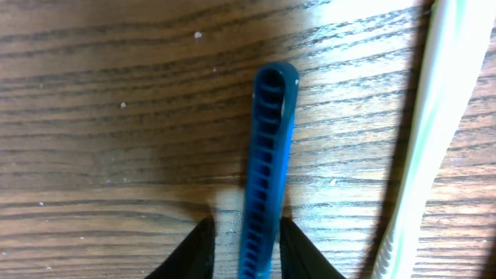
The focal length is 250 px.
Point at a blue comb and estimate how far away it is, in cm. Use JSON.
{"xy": [276, 78], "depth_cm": 7.1}
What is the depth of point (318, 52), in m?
0.07
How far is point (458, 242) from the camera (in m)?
0.10
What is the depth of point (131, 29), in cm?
6.9
